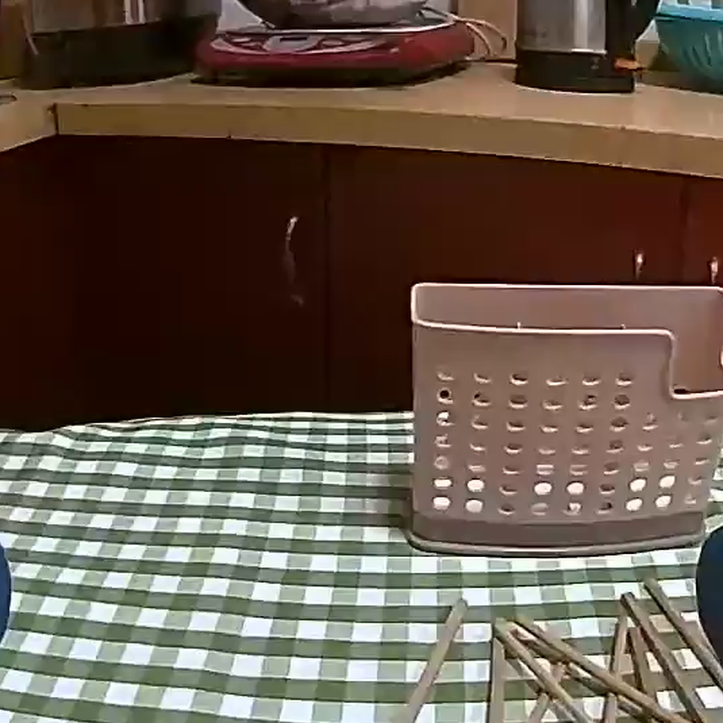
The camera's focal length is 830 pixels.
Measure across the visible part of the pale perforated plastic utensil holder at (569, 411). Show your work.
Physical size: about 15.6 cm
Opposite edges: (573, 552), (574, 287)
Size in pixels = sqrt((574 - 573)^2 + (552 - 287)^2) = 265 px
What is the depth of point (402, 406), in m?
0.92
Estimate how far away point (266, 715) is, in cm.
35.6
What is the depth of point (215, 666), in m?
0.39
